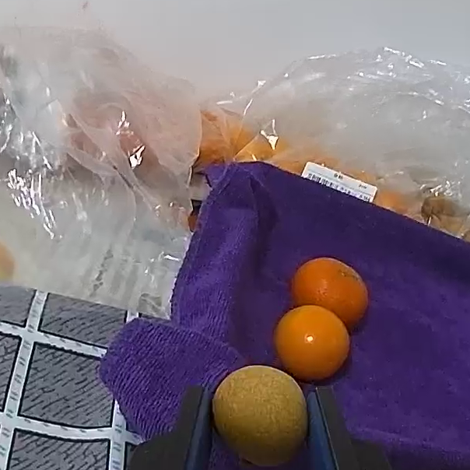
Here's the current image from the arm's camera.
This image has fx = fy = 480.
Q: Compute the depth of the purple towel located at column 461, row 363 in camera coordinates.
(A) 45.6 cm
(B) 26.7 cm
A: (B) 26.7 cm
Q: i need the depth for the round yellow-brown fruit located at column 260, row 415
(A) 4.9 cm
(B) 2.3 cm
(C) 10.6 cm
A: (C) 10.6 cm
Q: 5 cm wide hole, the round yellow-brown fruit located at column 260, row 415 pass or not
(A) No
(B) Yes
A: (B) Yes
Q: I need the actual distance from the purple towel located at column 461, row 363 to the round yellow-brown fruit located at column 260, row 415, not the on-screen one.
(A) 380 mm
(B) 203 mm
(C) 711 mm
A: (B) 203 mm
